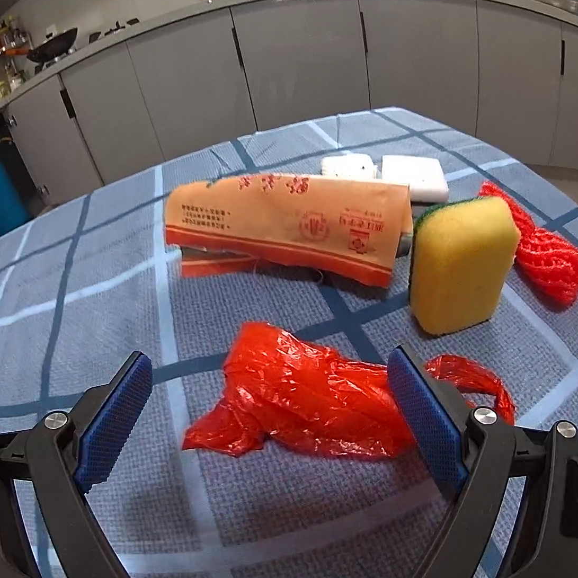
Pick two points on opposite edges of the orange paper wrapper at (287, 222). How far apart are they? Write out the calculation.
Physical size ~ 5.7 cm
Opposite edges: (285, 266), (290, 173)
Size in pixels = sqrt((290 - 285)**2 + (266 - 173)**2) = 93 px
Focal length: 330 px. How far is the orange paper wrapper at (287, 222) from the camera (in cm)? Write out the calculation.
Distance from the camera = focal length * physical size / size in pixels = 330 * 5.7 / 93 = 20.2 cm
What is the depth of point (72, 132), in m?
1.248
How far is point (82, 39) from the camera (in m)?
1.389
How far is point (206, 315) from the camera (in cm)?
20.5
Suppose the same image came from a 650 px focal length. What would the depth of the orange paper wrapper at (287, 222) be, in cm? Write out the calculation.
Distance from the camera = focal length * physical size / size in pixels = 650 * 5.7 / 93 = 39.8 cm
